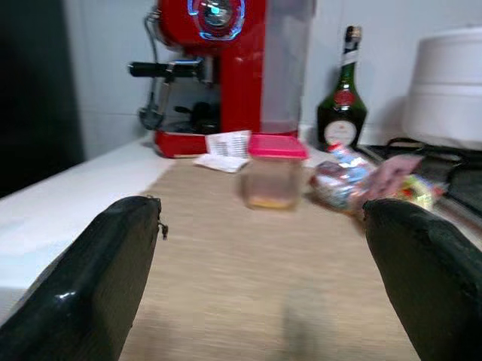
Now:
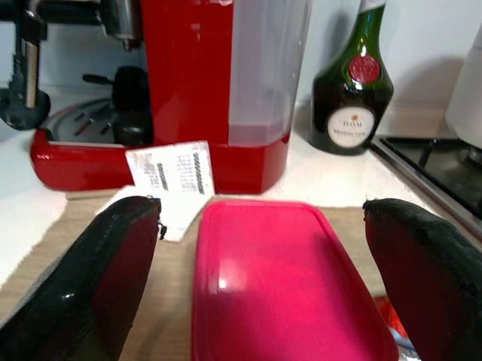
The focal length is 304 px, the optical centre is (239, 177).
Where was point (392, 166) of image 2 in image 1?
[368, 158]
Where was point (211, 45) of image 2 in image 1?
[253, 81]
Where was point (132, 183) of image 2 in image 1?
[208, 153]
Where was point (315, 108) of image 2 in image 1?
[318, 126]
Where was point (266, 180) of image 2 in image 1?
hidden
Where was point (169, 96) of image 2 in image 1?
[231, 106]
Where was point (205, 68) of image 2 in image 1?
[250, 92]
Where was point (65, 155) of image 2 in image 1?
[175, 138]
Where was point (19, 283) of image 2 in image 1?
[162, 183]
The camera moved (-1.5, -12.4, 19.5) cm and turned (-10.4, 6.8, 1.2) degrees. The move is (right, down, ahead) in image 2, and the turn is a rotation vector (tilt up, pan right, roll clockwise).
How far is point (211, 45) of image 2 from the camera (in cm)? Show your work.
Match in image 1: (253, 81)
Lens distortion: small
Corrected for the turn = (253, 81) rotated by (10.4, -6.8, -1.2) degrees = (214, 16)
Disparity in y = 16 − 45 = -29 px
Pixels from centre = 16 − 177 = -161 px
Depth = (focal length × move down − pixels from centre × move ahead) ÷ disparity = (304 × (-12.4) − (-161) × 19.5) ÷ (-29) = (-3769.6 − (-3139.5)) ÷ (-29) = -630.1 ÷ (-29) = 21.7 cm
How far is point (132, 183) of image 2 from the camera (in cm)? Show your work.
Match in image 1: (208, 153)
Lens distortion: small
Corrected for the turn = (208, 153) rotated by (10.4, -6.8, -1.2) degrees = (168, 96)
Disparity in y = 96 − 183 = -87 px
Pixels from centre = 96 − 177 = -81 px
Depth = (focal length × move down − pixels from centre × move ahead) ÷ disparity = (304 × (-12.4) − (-81) × 19.5) ÷ (-87) = (-3769.6 − (-1579.5)) ÷ (-87) = -2190.1 ÷ (-87) = 25.2 cm
